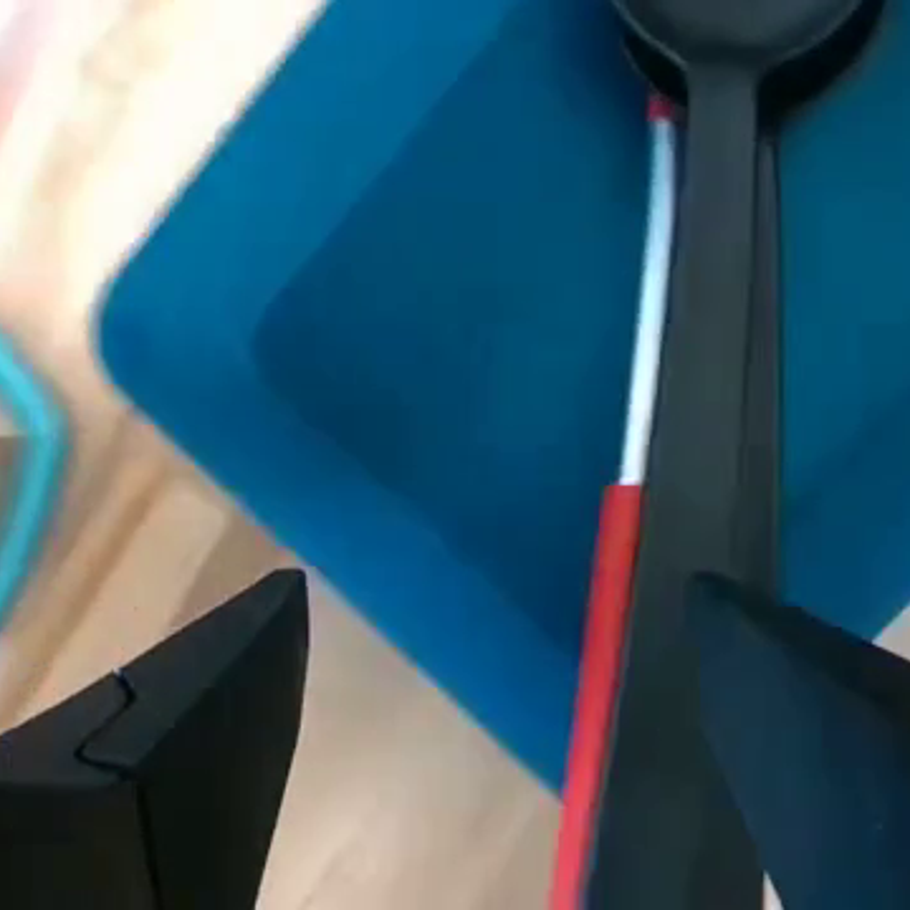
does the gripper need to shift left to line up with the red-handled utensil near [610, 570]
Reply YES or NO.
NO.

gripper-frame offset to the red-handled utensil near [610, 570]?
Right: 1.2 in, down: 1.1 in, forward: 2.5 in.

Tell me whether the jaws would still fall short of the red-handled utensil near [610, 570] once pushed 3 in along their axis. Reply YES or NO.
NO.

